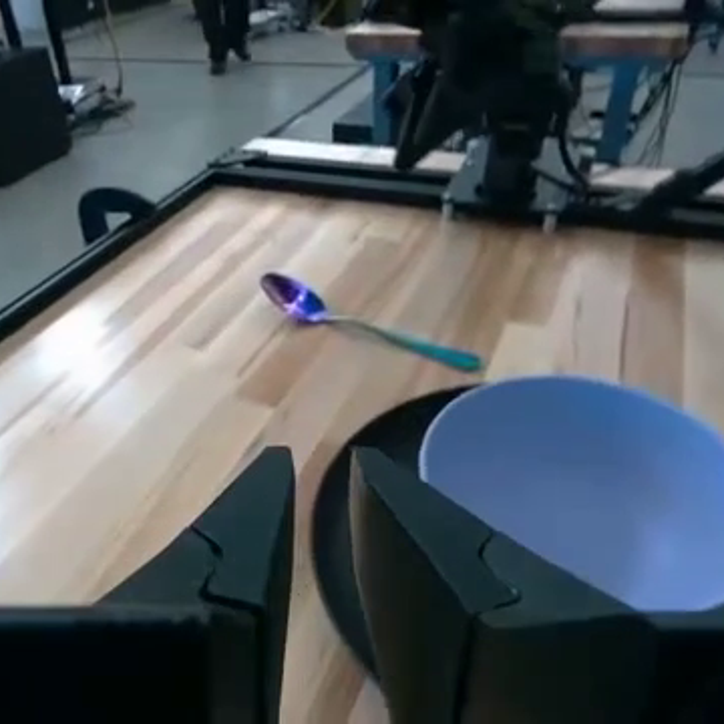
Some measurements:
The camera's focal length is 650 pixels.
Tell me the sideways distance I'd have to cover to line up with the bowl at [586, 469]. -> 16.2 centimeters right to line up with the bowl at [586, 469].
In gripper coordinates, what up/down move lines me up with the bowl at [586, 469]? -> The TCP, moving up or down in the gripper's frame to center on the bowl at [586, 469], needs to go 12.0 centimeters down.
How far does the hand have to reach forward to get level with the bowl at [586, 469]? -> Roughly 22.1 centimeters ahead of the tips.
